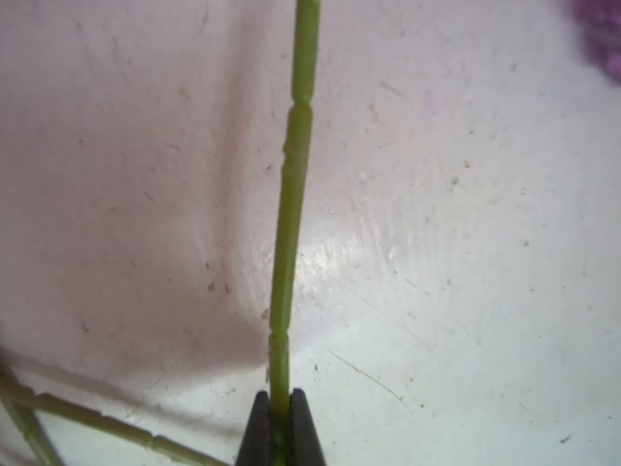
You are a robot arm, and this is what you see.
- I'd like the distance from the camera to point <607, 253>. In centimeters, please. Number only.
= 14.7
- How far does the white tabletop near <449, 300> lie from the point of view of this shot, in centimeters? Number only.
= 12.6
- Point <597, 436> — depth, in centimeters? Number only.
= 20.0
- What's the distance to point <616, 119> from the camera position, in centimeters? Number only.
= 12.3
